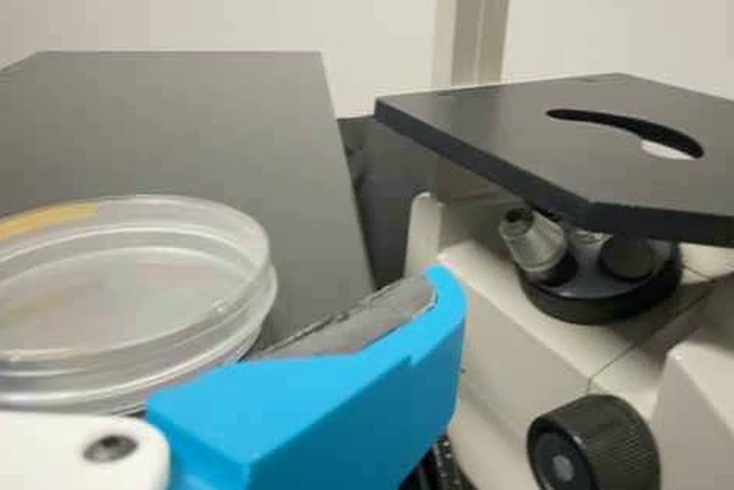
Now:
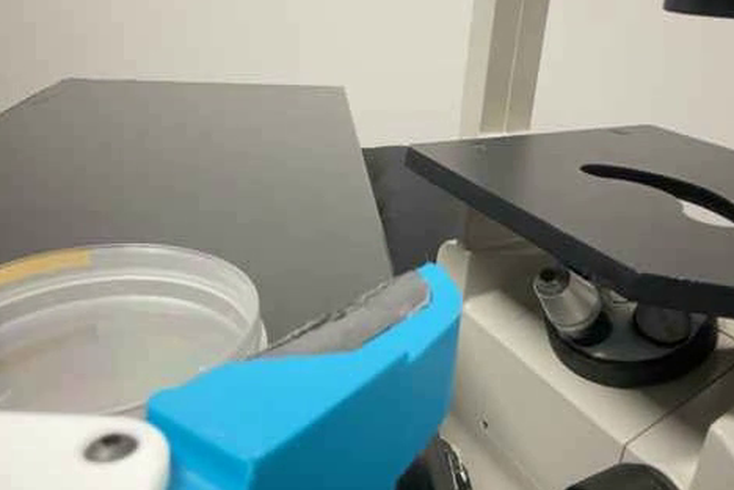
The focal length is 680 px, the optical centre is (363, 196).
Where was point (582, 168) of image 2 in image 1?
[548, 113]
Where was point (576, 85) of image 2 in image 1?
[557, 46]
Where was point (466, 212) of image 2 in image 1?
[437, 162]
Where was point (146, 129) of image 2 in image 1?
[118, 96]
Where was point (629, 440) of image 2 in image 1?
[595, 373]
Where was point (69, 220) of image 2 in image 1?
[37, 181]
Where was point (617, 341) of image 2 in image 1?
[583, 280]
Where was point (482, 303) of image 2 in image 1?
[457, 253]
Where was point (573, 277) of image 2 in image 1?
[538, 218]
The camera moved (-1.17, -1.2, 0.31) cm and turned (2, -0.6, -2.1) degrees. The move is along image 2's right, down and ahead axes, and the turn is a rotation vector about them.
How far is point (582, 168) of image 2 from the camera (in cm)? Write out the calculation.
Same point in image 1: (548, 113)
Lens distortion: small
Corrected for the turn = (548, 113) rotated by (-2, 0.6, 2.1) degrees = (557, 144)
Parallax in x = 557 - 582 = -25 px
Pixels from centre = 557 - 363 = 194 px
Depth = (focal length * move right - pixels from centre * move ahead) / parallax = (680 * (-1.17) - 194 * 0.31) / (-25) = (-795.6 - 60.14) / (-25) = -855.74 / (-25) = 34.2 cm
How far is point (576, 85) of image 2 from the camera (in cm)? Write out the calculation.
Same point in image 1: (557, 46)
Lens distortion: small
Corrected for the turn = (557, 46) rotated by (-2, 0.6, 2.1) degrees = (568, 78)
Parallax in x = 568 - 576 = -8 px, too small to triangulate
Estimated depth ≈ 102.9 cm
